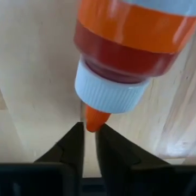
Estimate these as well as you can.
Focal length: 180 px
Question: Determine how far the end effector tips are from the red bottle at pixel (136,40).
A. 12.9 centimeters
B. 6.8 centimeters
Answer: B

